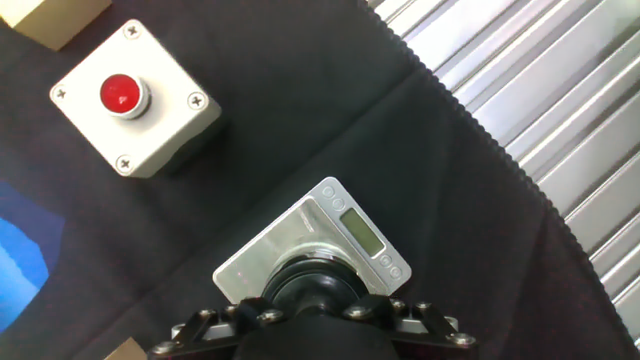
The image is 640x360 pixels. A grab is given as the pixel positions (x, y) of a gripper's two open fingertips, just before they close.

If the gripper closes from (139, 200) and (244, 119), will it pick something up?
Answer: No

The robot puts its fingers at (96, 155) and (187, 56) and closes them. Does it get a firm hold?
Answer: Yes

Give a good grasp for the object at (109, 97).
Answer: [[89, 147], [190, 59]]

